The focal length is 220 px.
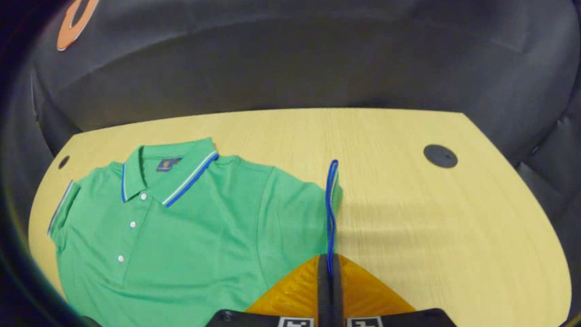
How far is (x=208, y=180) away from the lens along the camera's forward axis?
0.868 feet

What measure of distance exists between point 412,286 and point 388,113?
13.02 inches

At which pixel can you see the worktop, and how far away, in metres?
[436,219], 0.185 metres

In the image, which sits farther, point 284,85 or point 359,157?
point 284,85

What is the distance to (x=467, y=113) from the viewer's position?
34.4 centimetres

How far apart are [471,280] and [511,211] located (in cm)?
13.3

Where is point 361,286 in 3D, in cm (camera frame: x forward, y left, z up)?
(9.1, -3.4, -7.2)

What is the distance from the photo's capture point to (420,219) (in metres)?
0.190

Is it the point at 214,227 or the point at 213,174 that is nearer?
the point at 214,227

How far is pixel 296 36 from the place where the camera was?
28.5 centimetres

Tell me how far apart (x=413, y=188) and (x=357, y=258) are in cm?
12.0

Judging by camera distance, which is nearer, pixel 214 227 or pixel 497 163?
pixel 214 227

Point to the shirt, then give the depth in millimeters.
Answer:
[190,232], 202 millimeters

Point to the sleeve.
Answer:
[331, 198]

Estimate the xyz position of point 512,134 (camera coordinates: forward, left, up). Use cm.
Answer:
(32.7, -55.0, 8.7)

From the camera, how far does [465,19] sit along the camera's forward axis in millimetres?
196

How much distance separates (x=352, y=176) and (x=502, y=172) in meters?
0.249

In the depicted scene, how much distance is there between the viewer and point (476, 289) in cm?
10.8

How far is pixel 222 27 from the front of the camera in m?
0.273

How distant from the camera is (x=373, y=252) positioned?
0.170 m
